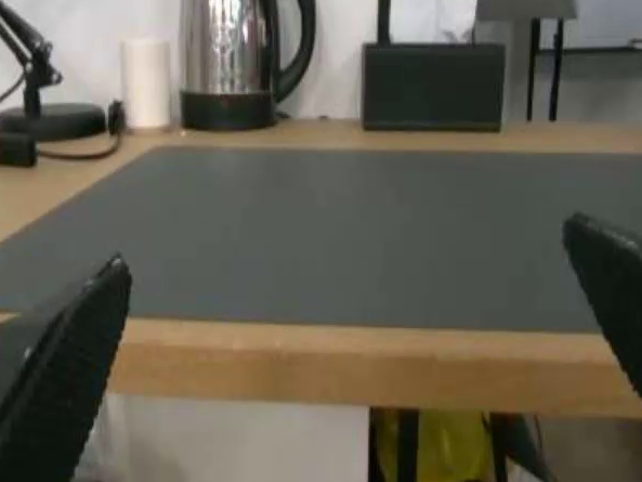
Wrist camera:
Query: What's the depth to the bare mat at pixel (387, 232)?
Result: ~0.355 meters.
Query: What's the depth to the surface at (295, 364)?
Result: ~0.226 meters.
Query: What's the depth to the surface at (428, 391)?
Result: ~0.227 meters.
